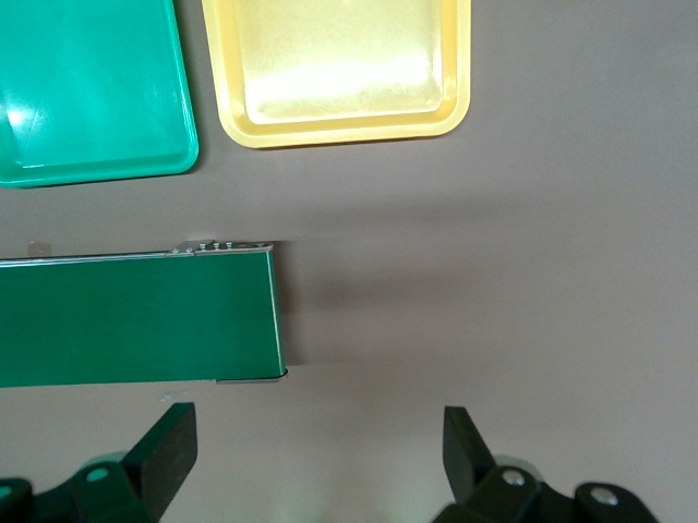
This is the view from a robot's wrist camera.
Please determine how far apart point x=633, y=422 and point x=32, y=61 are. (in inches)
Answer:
34.1
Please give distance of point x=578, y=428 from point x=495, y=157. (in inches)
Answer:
15.4
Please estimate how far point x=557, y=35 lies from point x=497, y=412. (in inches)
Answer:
18.3
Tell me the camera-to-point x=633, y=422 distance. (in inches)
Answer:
22.5
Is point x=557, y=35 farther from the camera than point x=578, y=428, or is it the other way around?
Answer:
point x=578, y=428
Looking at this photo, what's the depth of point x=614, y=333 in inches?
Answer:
21.1
